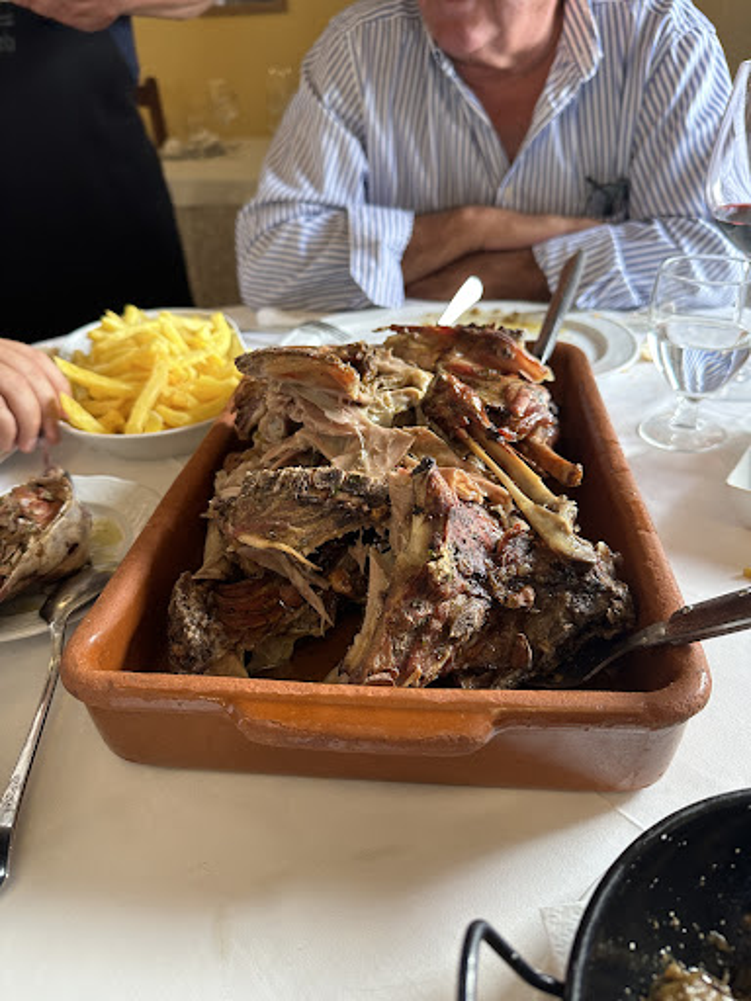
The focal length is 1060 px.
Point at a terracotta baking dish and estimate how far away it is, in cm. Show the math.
Position in the image: (392, 714)
Endpoints: (63, 679), (697, 650)
Apparent size = √((697 − 63)² + (679 − 650)²) = 635 px
True size ≈ 28.6 cm
Depth = focal length × true size / apparent size = 1060 × 28.6 / 635 = 47.7 cm
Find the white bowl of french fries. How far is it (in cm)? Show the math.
Position in the image: (149, 380)
Endpoints: (63, 407), (243, 348)
Apparent size = √((243 − 63)² + (407 − 348)²) = 189 px
True size ≈ 13.4 cm
Depth = focal length × true size / apparent size = 1060 × 13.4 / 189 = 75.2 cm
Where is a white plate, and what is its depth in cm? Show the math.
Position in the image: (525, 317)
Endpoints: (325, 317), (638, 345)
Apparent size = √((638 − 325)² + (345 − 317)²) = 314 px
True size ≈ 25.4 cm
Depth = focal length × true size / apparent size = 1060 × 25.4 / 314 = 85.7 cm
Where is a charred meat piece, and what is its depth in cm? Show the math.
Position in the image: (474, 597)
Endpoints: (372, 593), (630, 605)
Apparent size = √((630 − 372)² + (605 − 593)²) = 258 px
True size ≈ 12.3 cm
Depth = focal length × true size / apparent size = 1060 × 12.3 / 258 = 50.5 cm
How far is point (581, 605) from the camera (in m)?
0.504
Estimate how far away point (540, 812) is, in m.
0.487
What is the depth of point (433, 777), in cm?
49.4
